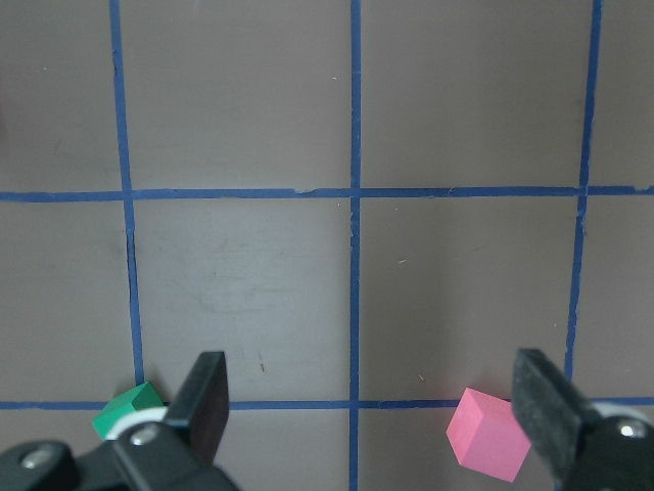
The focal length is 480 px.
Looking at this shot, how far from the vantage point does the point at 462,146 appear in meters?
0.491

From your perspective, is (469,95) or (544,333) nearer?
(469,95)

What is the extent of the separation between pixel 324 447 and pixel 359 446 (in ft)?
0.130

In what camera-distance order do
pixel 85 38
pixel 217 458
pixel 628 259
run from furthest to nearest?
pixel 217 458, pixel 628 259, pixel 85 38

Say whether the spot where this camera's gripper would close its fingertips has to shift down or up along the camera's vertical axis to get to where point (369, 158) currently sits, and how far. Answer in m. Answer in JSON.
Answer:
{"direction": "up", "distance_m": 0.127}

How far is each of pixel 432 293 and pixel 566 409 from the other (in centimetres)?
40.8

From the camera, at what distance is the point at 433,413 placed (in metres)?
0.538

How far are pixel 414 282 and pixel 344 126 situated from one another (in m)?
0.180

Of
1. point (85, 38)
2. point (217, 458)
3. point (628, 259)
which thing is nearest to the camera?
point (85, 38)

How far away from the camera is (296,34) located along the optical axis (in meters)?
0.473

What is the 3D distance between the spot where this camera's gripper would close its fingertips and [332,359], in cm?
37.9

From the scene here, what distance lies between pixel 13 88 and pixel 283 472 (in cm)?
50.1

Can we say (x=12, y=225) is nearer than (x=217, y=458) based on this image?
Yes

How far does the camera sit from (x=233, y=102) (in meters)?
0.484

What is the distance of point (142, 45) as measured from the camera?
47.4 centimetres

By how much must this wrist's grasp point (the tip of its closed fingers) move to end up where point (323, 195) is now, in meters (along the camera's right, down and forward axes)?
(-0.024, -0.089, 0.340)

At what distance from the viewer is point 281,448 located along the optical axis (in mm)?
544

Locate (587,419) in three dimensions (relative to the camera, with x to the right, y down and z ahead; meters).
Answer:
(0.056, 0.040, 0.107)

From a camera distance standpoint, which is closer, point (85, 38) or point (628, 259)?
point (85, 38)

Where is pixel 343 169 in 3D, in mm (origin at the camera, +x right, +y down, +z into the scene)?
(9, -77, 495)

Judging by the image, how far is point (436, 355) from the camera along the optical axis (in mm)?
527

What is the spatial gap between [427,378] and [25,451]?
18.98 inches

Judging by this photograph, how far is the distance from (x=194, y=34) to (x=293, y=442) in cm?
44.8

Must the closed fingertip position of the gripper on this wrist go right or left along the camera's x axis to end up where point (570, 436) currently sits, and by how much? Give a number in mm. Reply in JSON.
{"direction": "right", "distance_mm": 42}

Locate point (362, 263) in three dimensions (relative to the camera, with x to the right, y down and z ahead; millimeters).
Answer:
(29, 21, 510)

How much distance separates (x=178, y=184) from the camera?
49.6cm

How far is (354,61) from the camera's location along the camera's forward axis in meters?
0.478
